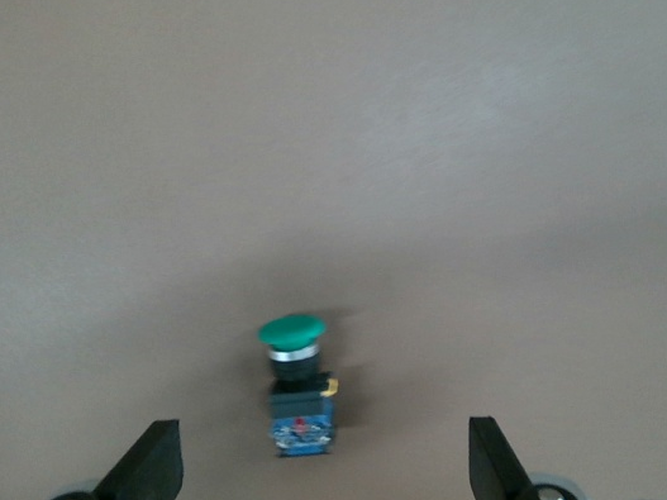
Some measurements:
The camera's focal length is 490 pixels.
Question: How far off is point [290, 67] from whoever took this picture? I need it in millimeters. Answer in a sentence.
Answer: Its depth is about 292 millimetres.

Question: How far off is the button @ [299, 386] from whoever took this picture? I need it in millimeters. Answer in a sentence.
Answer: Its depth is about 292 millimetres.

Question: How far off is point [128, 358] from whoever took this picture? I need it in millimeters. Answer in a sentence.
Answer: Its depth is about 320 millimetres.

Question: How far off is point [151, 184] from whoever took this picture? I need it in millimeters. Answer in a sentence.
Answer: Its depth is about 307 millimetres.

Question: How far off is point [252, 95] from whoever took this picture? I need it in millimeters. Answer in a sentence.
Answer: Its depth is about 296 millimetres.

